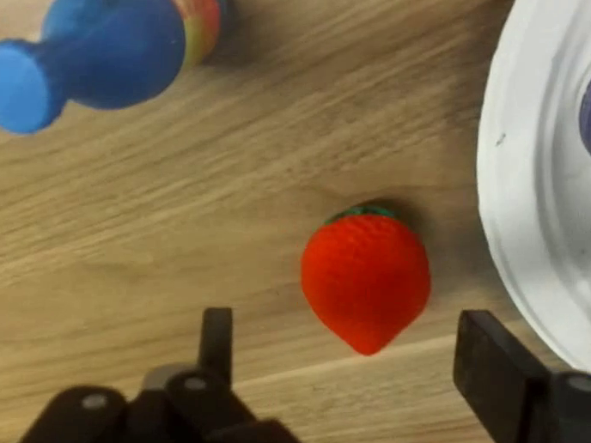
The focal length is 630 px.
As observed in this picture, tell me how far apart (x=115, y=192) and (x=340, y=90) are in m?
0.10

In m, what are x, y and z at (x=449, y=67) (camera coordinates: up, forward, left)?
(0.048, 0.208, -0.048)

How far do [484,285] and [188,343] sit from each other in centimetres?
12.4

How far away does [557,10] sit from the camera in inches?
6.98

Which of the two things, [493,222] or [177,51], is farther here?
[493,222]

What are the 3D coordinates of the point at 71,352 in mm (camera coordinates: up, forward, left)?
(-62, 286, 106)

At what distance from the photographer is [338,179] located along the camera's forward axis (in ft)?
0.75

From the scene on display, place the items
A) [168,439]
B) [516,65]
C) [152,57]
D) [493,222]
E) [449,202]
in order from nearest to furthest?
[168,439] < [152,57] < [516,65] < [493,222] < [449,202]

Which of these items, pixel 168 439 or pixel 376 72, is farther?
pixel 376 72

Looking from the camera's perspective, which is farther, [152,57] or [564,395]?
[152,57]

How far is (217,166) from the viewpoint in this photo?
23.4cm

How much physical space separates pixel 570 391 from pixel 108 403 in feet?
0.28

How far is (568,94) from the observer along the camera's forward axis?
0.19 metres

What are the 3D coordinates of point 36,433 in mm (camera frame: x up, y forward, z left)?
(-36, 101, 44)

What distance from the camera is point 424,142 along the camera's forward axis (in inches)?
8.62

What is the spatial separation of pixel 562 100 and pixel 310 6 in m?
0.08

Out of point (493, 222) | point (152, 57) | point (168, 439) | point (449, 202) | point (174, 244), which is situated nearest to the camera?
point (168, 439)

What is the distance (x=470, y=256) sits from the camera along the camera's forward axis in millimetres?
234

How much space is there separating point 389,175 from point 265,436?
0.14m

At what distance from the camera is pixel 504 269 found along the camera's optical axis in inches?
8.36

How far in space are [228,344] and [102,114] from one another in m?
0.13

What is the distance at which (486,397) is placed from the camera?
5.93 inches

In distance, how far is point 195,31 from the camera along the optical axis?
172mm
